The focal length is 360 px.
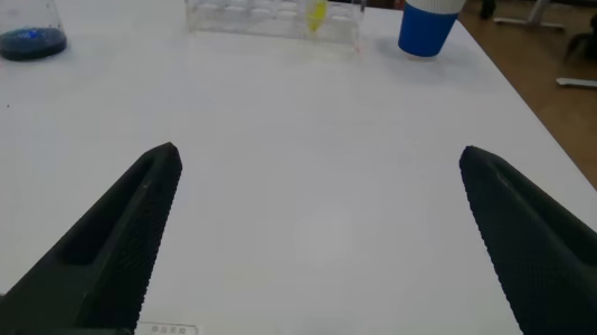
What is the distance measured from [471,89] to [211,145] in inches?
12.90

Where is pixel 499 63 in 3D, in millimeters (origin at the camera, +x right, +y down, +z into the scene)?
(1238, -644, 2247)

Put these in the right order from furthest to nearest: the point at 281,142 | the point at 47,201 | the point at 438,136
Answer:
1. the point at 438,136
2. the point at 281,142
3. the point at 47,201

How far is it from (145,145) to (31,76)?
0.183 m

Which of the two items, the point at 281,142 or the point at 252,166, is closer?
the point at 252,166

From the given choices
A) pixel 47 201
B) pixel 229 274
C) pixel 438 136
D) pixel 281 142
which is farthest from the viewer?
pixel 438 136

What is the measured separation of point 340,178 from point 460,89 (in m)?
0.235

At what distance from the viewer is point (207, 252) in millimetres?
248

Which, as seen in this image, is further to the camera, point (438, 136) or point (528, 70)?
point (528, 70)

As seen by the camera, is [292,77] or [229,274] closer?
[229,274]

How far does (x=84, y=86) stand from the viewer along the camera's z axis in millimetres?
382

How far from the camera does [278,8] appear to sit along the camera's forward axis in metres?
0.568

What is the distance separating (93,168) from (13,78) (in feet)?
0.609

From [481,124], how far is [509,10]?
10.912 ft

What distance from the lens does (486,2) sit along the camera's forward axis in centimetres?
274.7

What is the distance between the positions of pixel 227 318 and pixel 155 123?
0.689 ft

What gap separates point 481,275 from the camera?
256 mm

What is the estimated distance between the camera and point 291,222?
27.5 cm

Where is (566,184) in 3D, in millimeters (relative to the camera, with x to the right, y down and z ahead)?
(249, 16, 337)

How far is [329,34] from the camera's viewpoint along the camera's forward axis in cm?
51.8

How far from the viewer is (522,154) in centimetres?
36.4

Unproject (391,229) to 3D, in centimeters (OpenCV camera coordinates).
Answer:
(7.2, 4.8, 27.9)

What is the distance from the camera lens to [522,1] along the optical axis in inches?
129.48
